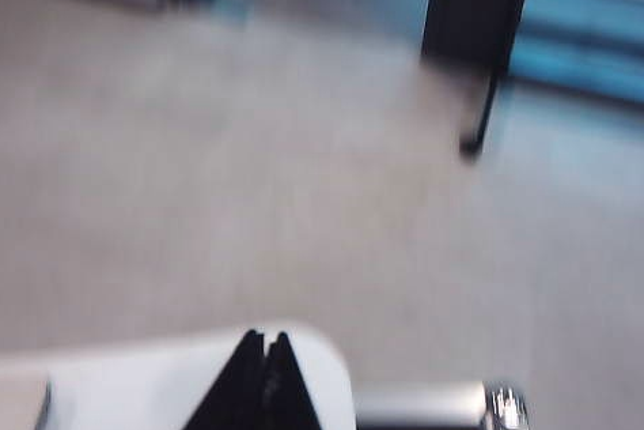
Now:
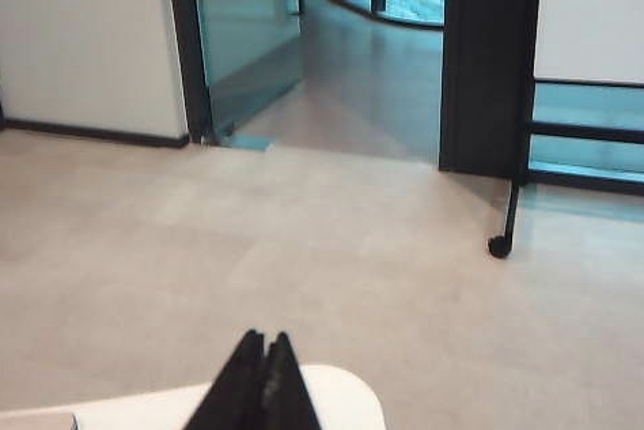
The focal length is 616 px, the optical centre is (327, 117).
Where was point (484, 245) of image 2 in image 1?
[455, 145]
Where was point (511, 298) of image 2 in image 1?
[475, 196]
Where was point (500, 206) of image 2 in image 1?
[476, 103]
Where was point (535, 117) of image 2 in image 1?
[524, 12]
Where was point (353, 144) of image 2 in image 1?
[336, 24]
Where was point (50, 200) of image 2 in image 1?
[21, 58]
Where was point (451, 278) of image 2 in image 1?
[420, 172]
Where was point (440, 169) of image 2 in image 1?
[422, 54]
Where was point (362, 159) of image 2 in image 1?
[343, 41]
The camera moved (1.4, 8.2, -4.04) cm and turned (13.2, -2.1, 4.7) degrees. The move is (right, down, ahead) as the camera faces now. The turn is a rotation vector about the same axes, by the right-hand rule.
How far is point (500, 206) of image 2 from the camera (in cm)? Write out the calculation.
In image 1: (476, 103)
Lens distortion: small
Without the rotation = (476, 103) rotated by (-13.2, 2.1, -4.7) degrees = (508, 234)
Parallax in y = 234 - 206 = 28 px
Pixels from centre = 234 - 117 = 117 px
Depth = (focal length · move down - pixels from centre · move ahead) / parallax = (616 · 8.2 - 117 · (-4.04)) / 28 = (5051.2 - (-472.68)) / 28 = 5523.88 / 28 = 197.3 cm
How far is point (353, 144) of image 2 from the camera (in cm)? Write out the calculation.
In image 1: (336, 24)
Lens distortion: small
Without the rotation = (336, 24) rotated by (-13.2, 2.1, -4.7) degrees = (357, 165)
Parallax in y = 165 - 144 = 21 px
Pixels from centre = 165 - 117 = 48 px
Depth = (focal length · move down - pixels from centre · move ahead) / parallax = (616 · 8.2 - 48 · (-4.04)) / 21 = (5051.2 - (-193.92)) / 21 = 5245.12 / 21 = 249.8 cm
